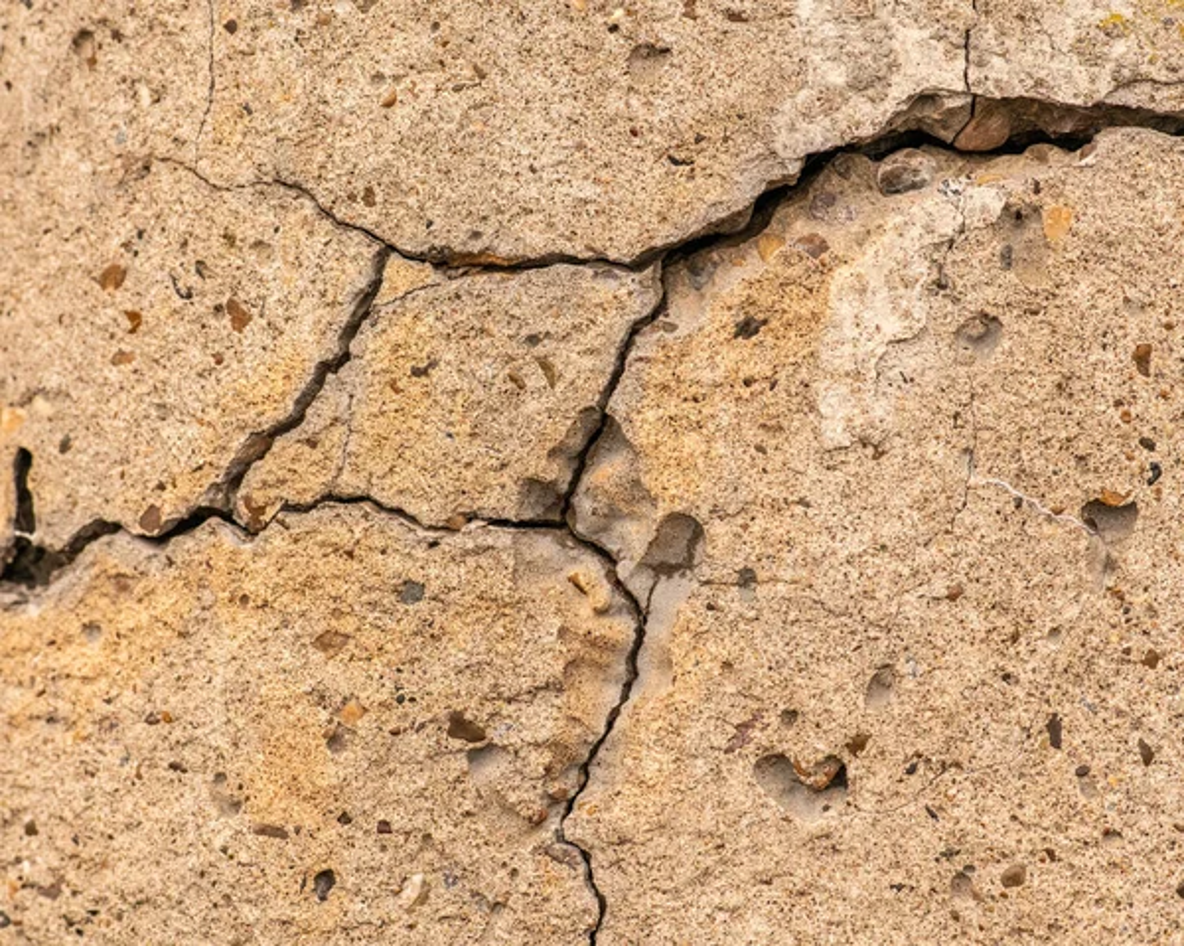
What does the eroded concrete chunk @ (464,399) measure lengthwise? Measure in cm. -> 11.5
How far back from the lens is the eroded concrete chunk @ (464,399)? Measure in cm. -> 53.1
